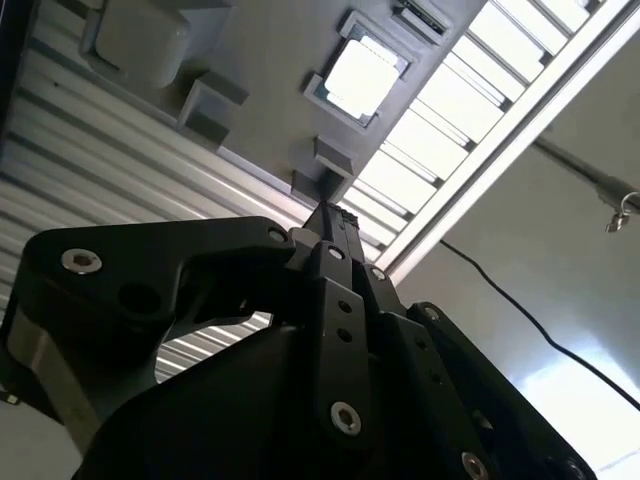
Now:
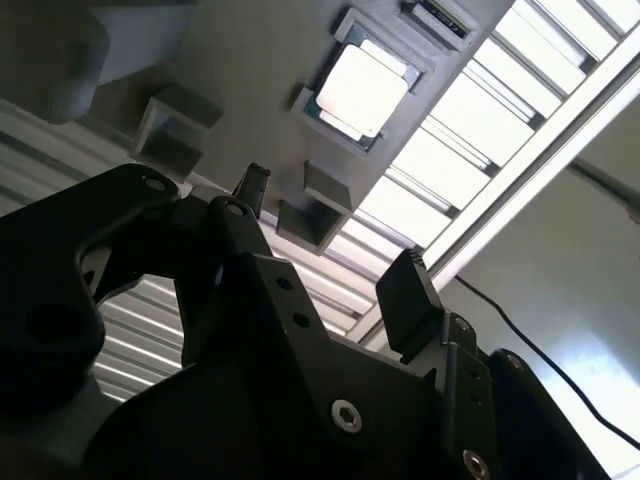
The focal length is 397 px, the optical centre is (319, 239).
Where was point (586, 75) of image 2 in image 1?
[544, 67]
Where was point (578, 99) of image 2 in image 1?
[538, 86]
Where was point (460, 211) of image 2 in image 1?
[444, 182]
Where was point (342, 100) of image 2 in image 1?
[345, 85]
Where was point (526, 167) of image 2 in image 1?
[498, 144]
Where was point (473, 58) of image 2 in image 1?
[451, 51]
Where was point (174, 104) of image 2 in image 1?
[212, 85]
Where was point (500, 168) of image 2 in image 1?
[476, 144]
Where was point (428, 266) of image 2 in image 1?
[416, 230]
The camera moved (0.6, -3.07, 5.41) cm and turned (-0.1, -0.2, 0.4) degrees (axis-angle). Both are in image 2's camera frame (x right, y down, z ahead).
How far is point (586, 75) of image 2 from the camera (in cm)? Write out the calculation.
Match in image 1: (544, 67)
Lens distortion: small
Corrected for the turn = (544, 67) rotated by (0.1, 0.2, -0.4) degrees = (545, 64)
Shift in x = 545 - 586 = -41 px
Pixels from centre = 545 - 319 = 226 px
Depth = (focal length · move right - pixels from centre · move ahead) / shift = (397 · 0.6 - 226 · 5.41) / (-41) = (238.2 - 1222.66) / (-41) = -984.46 / (-41) = 24.0 cm
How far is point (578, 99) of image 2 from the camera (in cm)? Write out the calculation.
Match in image 1: (538, 86)
Lens distortion: small
Corrected for the turn = (538, 86) rotated by (0.1, 0.2, -0.4) degrees = (539, 83)
Shift in x = 539 - 578 = -39 px
Pixels from centre = 539 - 319 = 220 px
Depth = (focal length · move right - pixels from centre · move ahead) / shift = (397 · 0.6 - 220 · 5.41) / (-39) = (238.2 - 1190.2) / (-39) = -952 / (-39) = 24.4 cm
